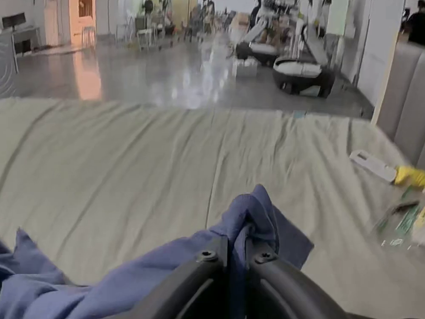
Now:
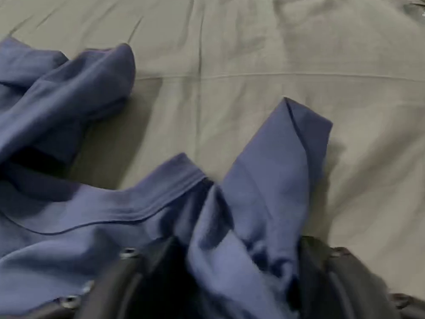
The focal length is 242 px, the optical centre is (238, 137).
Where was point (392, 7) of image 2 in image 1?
[367, 231]
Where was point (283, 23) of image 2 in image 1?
hidden
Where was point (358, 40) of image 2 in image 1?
hidden
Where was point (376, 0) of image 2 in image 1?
[354, 226]
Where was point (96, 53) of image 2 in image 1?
out of view
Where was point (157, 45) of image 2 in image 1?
hidden
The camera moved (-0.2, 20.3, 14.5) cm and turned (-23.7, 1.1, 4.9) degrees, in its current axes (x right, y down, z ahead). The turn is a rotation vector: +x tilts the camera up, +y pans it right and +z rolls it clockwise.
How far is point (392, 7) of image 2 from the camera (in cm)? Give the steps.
In image 1: (367, 231)
Lens distortion: too large to triangulate
Depth by eye ≈ 31.7 cm
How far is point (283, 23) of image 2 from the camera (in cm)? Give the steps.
In image 1: hidden, so can't triangulate
Depth by eye ≈ 24.7 cm
